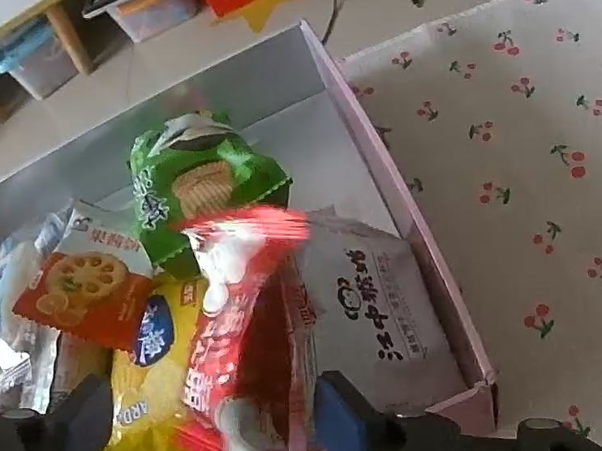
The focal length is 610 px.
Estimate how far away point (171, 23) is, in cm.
106.6
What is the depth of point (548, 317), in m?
0.187
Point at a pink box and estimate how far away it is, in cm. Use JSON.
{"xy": [282, 89], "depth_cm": 29.4}
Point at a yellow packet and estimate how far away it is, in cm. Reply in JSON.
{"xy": [147, 378], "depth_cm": 21.8}
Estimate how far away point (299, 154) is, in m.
0.283
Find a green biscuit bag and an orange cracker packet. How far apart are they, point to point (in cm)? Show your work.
Green biscuit bag: at (192, 166), depth ≈ 22.2 cm
Orange cracker packet: at (92, 287), depth ≈ 23.8 cm
Difference across the image ≈ 6.1 cm
Depth difference = 23.8 − 22.2 = 1.6 cm
Total distance = √(difference across the image² + depth difference²) = √(6.1² + 1.6²) = 6.3 cm
